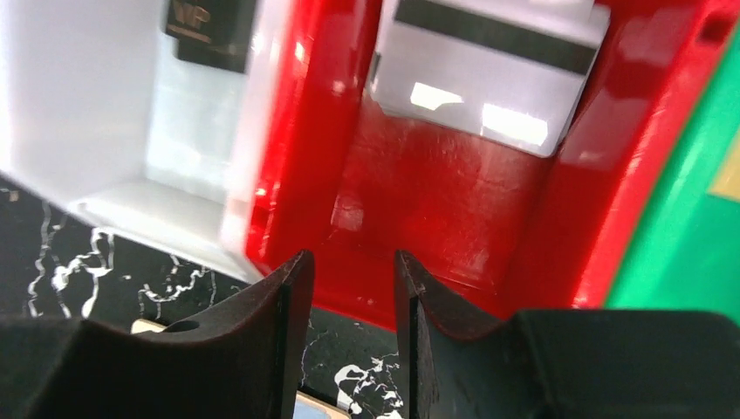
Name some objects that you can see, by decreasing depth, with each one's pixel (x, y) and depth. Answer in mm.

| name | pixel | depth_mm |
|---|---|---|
| red plastic tray | [346, 182] | 203 |
| black card | [215, 33] | 200 |
| white plastic tray | [100, 120] | 191 |
| green plastic tray | [683, 252] | 178 |

